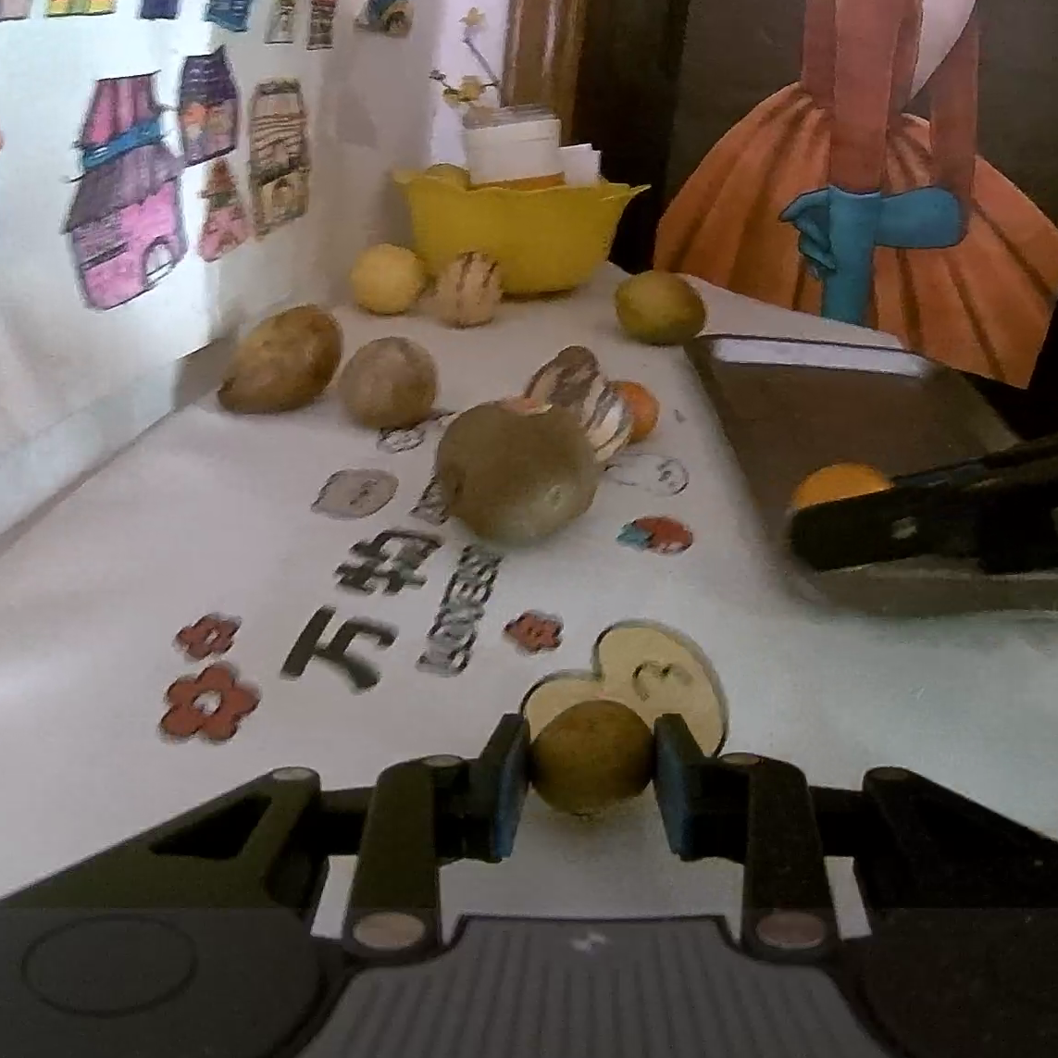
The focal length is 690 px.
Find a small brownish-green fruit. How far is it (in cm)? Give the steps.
Location: (591, 756)
Edge pixels: (570, 708), (612, 805)
Apparent span = √((612 - 570)² + (805 - 708)²) = 106 px
Physical span ≈ 2.1 cm
Depth = focal length · physical span / apparent span = 690 · 2.1 / 106 = 13.7 cm
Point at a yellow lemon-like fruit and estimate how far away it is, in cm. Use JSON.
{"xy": [386, 276], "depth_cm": 46.2}
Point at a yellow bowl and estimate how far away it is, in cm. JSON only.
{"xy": [550, 238], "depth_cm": 49.7}
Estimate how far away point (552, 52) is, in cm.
53.3
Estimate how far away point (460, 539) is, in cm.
26.2
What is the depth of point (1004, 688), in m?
0.221
